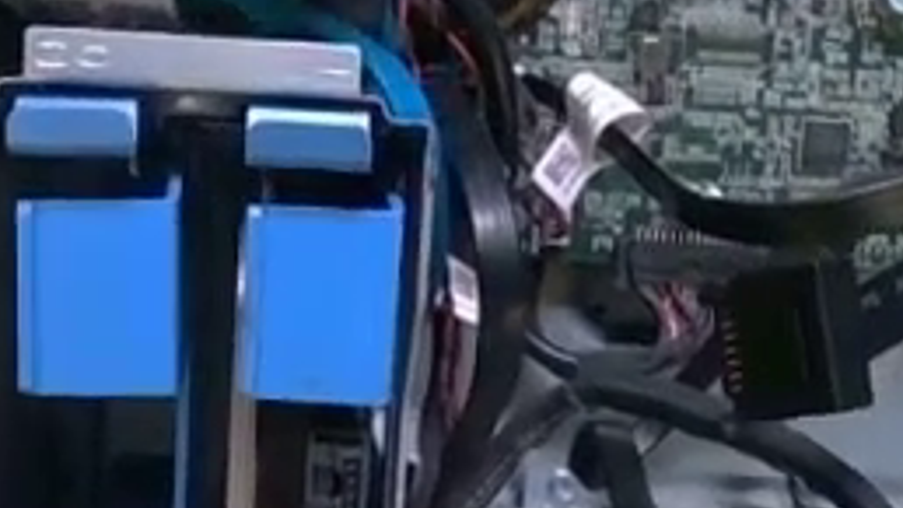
the connector near (x=789, y=317) depth (from camera): 5 in.
